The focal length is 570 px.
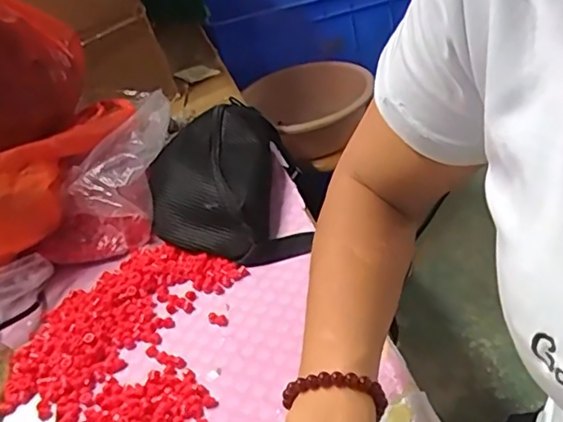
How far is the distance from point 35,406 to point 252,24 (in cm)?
126.6

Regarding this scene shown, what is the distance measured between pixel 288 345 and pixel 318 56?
49.07 inches

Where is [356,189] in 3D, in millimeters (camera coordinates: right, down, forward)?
(53, -15, 400)

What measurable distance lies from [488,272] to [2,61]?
1256 millimetres

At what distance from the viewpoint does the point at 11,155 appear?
2.090 ft

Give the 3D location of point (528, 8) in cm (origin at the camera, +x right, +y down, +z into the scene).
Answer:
(9.6, -7.9, 21.6)

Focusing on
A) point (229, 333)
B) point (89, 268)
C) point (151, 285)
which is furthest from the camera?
point (89, 268)

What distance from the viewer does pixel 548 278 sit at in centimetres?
20.6

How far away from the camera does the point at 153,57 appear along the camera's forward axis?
3.233ft

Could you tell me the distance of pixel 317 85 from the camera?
1572 mm

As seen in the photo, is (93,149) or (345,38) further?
(345,38)

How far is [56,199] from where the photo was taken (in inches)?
25.66

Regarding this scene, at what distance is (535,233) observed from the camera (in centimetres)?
21.3

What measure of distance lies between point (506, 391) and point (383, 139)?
3.371ft

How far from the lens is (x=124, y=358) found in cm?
54.3

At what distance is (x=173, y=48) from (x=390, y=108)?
117.6cm

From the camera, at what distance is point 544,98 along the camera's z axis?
21.3 cm

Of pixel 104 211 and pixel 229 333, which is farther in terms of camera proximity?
pixel 104 211

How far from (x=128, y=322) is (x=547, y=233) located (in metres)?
0.452

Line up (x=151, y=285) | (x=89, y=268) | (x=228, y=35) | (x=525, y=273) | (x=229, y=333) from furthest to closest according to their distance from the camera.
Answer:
(x=228, y=35)
(x=89, y=268)
(x=151, y=285)
(x=229, y=333)
(x=525, y=273)

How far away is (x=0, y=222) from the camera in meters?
0.598

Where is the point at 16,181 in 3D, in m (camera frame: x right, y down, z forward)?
(-0.275, -0.031, 0.625)
